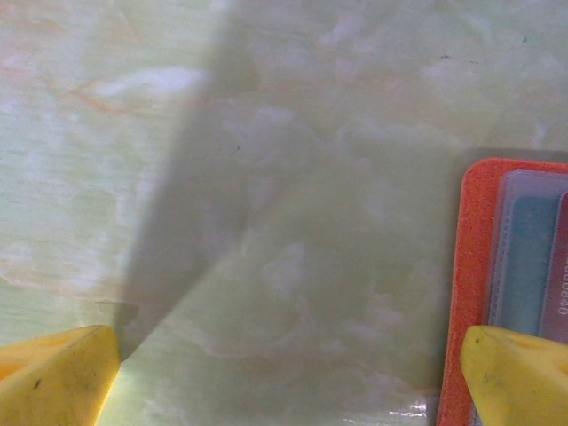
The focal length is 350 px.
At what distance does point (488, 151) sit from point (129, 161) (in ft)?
0.335

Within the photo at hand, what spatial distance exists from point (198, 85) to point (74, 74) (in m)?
0.033

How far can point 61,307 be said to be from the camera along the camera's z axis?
9.4 centimetres

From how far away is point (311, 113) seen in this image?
3.83 inches

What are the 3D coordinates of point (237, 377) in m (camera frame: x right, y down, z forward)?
(-0.013, 0.046, 0.097)

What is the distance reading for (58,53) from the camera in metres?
0.092

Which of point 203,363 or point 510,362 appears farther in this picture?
point 203,363

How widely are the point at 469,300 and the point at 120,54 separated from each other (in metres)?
0.119

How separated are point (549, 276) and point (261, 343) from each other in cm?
8.3

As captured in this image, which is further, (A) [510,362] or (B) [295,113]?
(B) [295,113]

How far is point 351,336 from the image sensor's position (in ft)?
0.326

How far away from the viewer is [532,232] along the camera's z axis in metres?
0.097

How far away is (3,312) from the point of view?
0.304 ft

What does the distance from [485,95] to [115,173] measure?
0.351 ft

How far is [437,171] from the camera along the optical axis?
0.329 feet

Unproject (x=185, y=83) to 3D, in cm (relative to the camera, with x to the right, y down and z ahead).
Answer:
(-2.7, -3.5, 9.5)

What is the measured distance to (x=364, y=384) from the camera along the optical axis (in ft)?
0.328

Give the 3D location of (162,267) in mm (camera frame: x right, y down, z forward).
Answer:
(-33, 15, 95)

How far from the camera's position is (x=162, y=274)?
0.313 feet

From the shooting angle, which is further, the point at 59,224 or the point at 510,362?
the point at 59,224

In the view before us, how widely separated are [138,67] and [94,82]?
0.012 metres
